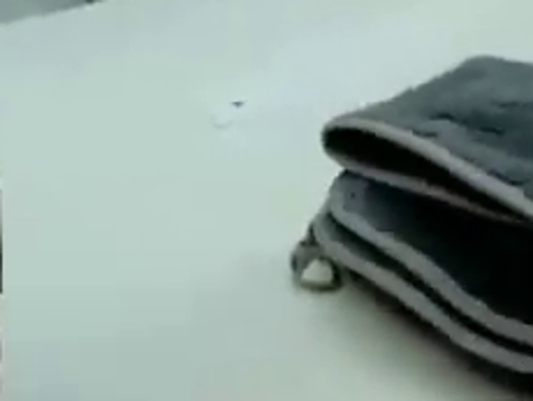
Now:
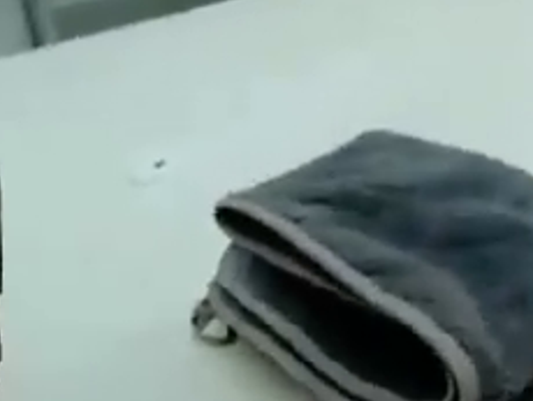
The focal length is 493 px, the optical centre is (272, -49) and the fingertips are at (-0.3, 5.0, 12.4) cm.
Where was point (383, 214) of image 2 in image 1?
[510, 132]
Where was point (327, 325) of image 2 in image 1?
[462, 254]
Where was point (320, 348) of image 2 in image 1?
[455, 281]
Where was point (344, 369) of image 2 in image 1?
[483, 304]
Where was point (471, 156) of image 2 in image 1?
out of view
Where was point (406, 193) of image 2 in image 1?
out of view
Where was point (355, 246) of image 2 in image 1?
[493, 160]
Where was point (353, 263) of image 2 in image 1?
[496, 174]
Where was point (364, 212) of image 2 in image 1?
[492, 130]
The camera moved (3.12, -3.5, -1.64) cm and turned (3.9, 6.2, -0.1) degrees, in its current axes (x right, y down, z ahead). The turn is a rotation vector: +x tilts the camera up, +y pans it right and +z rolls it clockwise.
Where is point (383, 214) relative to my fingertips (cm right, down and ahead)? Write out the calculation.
Same point in image 1: (510, 132)
Lens distortion: too large to triangulate
Depth by eye ≈ 20.7 cm
Right of the camera ≈ 5.3 cm
Down from the camera ≈ 12.5 cm
From the fingertips = (right, down, depth) - fingertips = (5.3, 12.5, 20.7) - (-0.3, 5.0, 12.4) = (5.6, 7.5, 8.3) cm
Between the fingers? no
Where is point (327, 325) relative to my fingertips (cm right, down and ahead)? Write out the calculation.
Same point in image 1: (462, 254)
Lens distortion: too large to triangulate
Depth by eye ≈ 16.5 cm
Right of the camera ≈ 2.4 cm
Down from the camera ≈ 16.0 cm
From the fingertips = (right, down, depth) - fingertips = (2.4, 16.0, 16.5) - (-0.3, 5.0, 12.4) = (2.7, 11.0, 4.1) cm
Between the fingers? no
